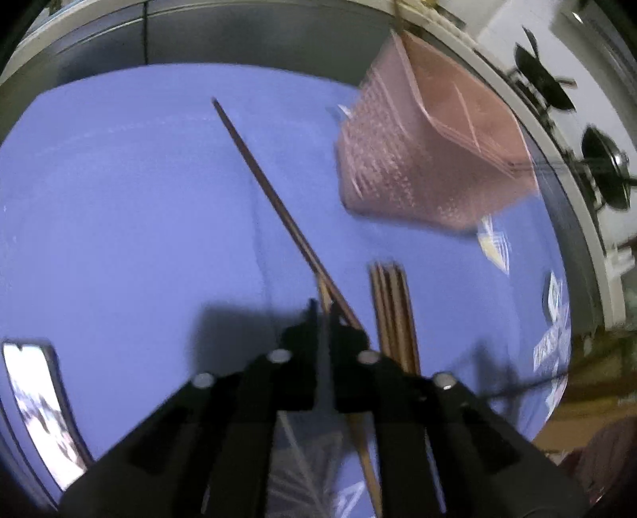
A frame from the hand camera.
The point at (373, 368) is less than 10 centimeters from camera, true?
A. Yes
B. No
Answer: A
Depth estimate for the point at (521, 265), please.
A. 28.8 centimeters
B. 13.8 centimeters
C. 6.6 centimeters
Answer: A
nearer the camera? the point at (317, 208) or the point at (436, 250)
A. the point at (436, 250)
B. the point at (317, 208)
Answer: B
